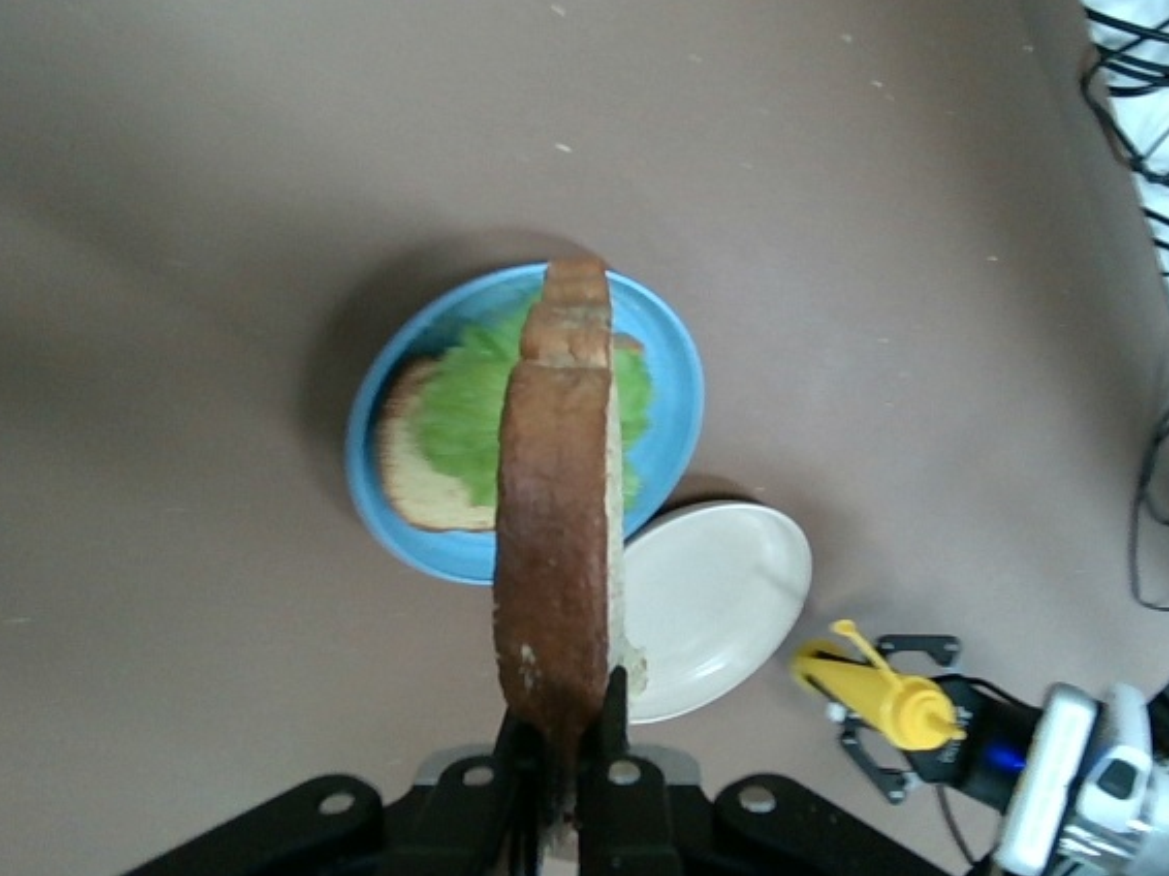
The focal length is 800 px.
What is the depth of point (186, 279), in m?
0.36
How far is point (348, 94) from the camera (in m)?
0.34
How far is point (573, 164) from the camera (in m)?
0.40
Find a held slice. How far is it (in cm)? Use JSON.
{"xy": [554, 546], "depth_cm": 12.7}
